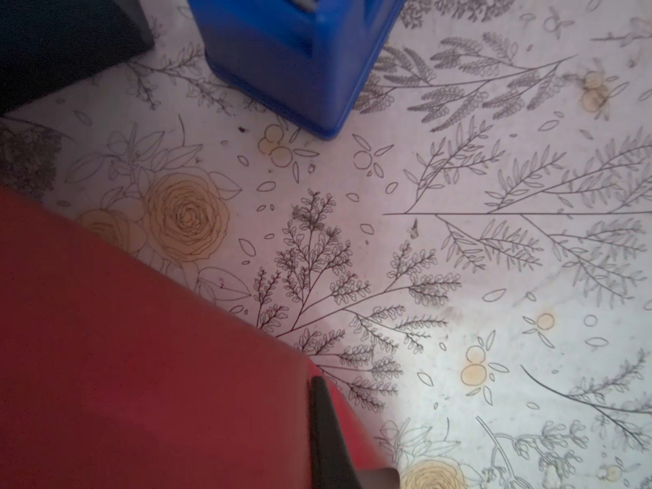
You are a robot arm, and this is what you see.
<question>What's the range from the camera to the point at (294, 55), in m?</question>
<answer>Looks like 0.070m.</answer>
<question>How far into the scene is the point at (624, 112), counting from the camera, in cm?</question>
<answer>13.1cm.</answer>
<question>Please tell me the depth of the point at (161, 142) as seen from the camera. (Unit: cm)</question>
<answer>About 11.9cm.</answer>
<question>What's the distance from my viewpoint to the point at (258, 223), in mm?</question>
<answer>It's about 126mm away.</answer>
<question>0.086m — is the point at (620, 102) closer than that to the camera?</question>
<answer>no</answer>
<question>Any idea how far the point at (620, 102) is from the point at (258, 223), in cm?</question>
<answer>Close to 17.3cm.</answer>
